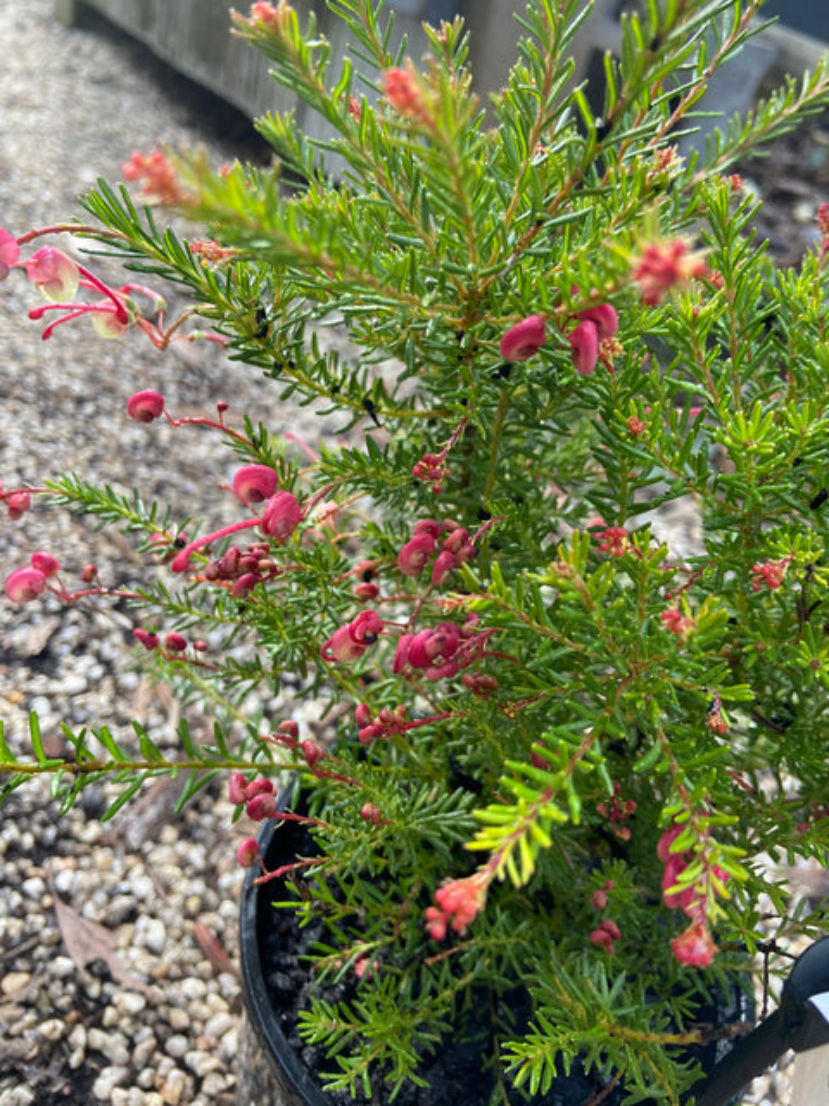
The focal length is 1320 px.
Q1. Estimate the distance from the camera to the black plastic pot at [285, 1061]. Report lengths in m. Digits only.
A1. 0.508

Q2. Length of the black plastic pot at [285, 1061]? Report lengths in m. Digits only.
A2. 0.195

